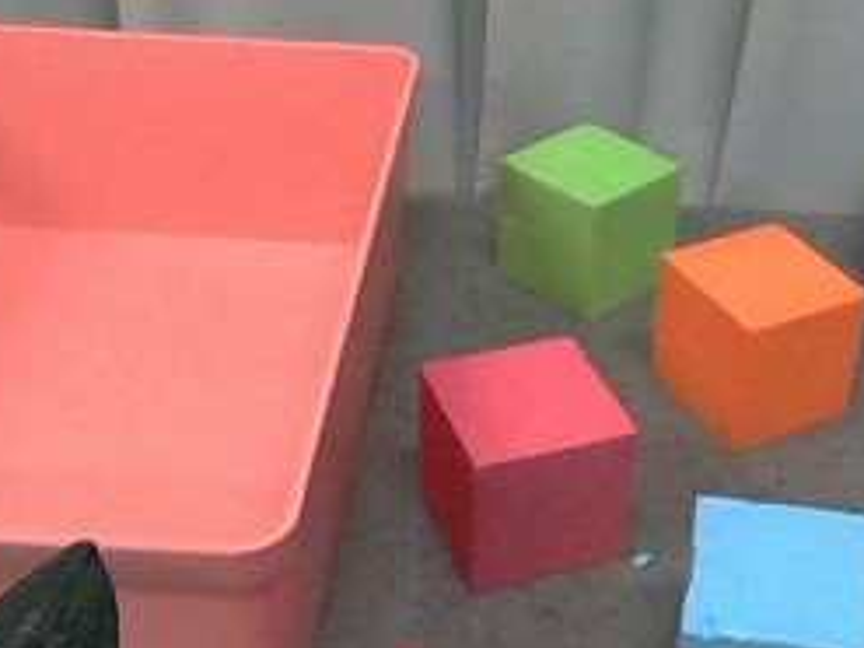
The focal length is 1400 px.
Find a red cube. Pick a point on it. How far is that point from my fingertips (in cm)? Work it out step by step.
Where the fingertips would meet: at (683, 637), depth ~ 10.2 cm
Red cube: at (529, 436), depth ~ 47.1 cm
Forward = object depth - fingertip depth = 47.1 - 10.2 = 36.9 cm
Right of the fingertips ~ -1.9 cm
Down from the fingertips ~ 1.0 cm
Distance = sqrt(forward**2 + right**2 + down**2) = sqrt(36.9**2 + (-1.9)**2 + 1.0**2) = 37.0 cm
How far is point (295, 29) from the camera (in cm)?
71.4
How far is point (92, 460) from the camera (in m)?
0.55
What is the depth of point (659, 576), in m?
0.51
